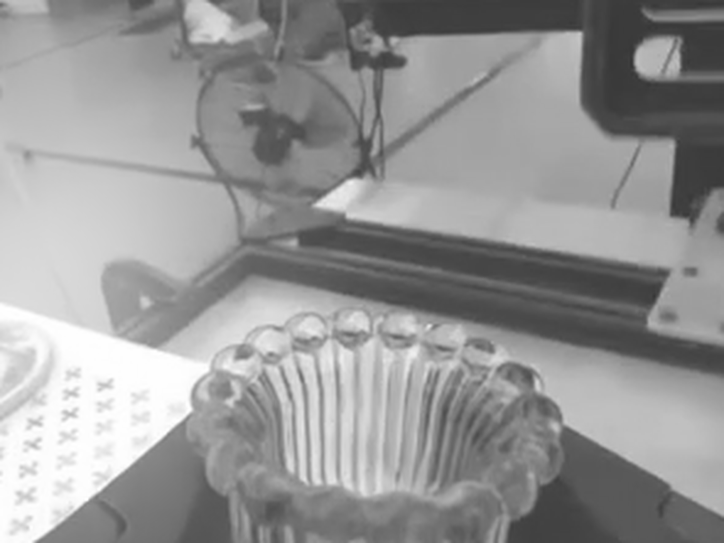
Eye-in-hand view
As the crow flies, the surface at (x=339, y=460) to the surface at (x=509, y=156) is 2.897 m.
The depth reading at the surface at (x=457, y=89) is 3.567 m.
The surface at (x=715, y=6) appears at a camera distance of 0.111 m.
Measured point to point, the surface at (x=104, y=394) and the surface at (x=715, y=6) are 0.201 m apart.
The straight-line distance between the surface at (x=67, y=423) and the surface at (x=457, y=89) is 3.474 m.
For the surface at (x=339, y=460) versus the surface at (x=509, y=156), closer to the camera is the surface at (x=339, y=460).
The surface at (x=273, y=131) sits 2.386 m from the camera.
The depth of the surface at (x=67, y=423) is 0.235 m.
